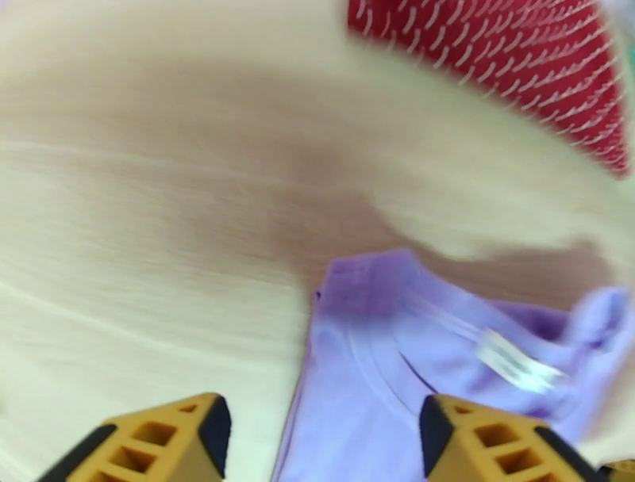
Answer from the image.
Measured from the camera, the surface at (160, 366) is 5.9 in away.
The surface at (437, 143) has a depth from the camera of 6.3 in.
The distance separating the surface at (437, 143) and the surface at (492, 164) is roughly 1.4 in.
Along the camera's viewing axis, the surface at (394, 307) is 6.2 in out.
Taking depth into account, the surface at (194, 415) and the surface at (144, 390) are 4.2 in apart.
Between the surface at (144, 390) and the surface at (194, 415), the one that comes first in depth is the surface at (194, 415).
